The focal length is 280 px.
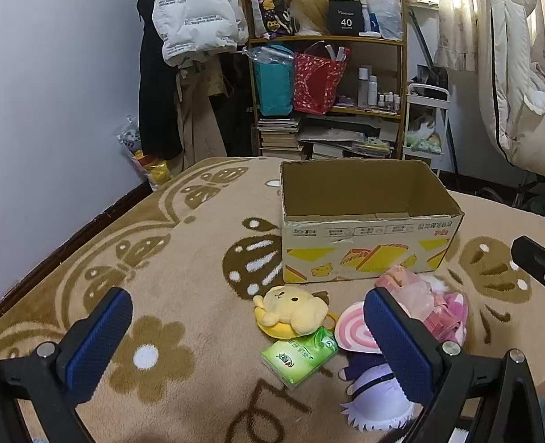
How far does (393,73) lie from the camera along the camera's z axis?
109.8 centimetres

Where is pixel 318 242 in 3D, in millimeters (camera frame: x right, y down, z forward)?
(53, 25, 317)

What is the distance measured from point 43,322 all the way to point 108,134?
3.491ft

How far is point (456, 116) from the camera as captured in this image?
3.689 feet

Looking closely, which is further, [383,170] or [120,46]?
[120,46]

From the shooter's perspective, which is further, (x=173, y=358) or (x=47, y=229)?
(x=47, y=229)

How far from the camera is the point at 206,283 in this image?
0.376m

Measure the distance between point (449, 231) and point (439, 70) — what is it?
93.4 centimetres

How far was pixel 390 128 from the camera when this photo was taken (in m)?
1.132

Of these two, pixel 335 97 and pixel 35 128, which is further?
pixel 335 97

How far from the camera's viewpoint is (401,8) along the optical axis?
0.762m

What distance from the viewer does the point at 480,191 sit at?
1.180m

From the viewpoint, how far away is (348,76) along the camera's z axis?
1.120 metres

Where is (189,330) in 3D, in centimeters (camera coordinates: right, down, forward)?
(-10.0, 13.7, 31.4)

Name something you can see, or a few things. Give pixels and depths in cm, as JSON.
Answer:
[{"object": "lilac-haired doll", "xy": [375, 399], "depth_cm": 20.7}, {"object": "pink swirl-roll plush", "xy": [355, 332], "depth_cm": 25.3}, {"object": "green tissue pack", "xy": [299, 357], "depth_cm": 25.8}, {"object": "cluttered wooden shelf", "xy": [342, 66], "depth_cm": 95.6}, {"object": "yellow plush", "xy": [293, 310], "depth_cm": 26.2}, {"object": "open cardboard box", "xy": [368, 249], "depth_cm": 32.9}]

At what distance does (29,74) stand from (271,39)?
103.9 cm

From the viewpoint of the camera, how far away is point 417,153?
1052 millimetres

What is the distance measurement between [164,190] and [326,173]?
1.307 feet
